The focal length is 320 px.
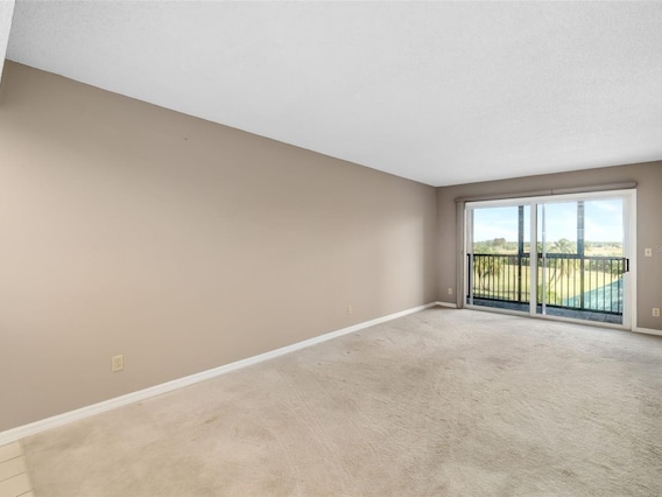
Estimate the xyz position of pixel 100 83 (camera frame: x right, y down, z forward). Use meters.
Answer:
(-1.66, -1.19, 2.28)

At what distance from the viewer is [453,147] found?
3815 mm

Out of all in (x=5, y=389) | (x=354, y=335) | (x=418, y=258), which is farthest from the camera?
(x=418, y=258)

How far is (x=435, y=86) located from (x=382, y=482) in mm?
2532

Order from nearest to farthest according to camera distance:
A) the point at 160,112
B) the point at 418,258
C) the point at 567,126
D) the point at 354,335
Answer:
the point at 160,112 → the point at 567,126 → the point at 354,335 → the point at 418,258

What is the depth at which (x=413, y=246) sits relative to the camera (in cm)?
576

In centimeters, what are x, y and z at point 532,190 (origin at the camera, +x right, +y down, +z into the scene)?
(328, -94, 534)

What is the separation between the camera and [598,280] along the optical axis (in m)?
5.27

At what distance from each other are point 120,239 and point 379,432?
233 cm

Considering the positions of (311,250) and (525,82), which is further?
(311,250)

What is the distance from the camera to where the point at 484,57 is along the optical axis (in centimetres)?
201

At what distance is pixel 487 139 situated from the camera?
3518 millimetres

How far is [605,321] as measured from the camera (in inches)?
196

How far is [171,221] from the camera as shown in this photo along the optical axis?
2715mm

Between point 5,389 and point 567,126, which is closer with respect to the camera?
point 5,389

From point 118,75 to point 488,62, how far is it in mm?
2464

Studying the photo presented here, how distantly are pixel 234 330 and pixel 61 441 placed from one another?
1448 millimetres

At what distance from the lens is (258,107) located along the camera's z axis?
272 centimetres

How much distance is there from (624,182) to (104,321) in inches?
250

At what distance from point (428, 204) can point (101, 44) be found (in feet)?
17.6

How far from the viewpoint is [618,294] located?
5100 millimetres

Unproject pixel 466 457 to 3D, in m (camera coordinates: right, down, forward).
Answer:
(0.78, 1.20, 1.87)

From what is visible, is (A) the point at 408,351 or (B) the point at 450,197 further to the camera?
(B) the point at 450,197
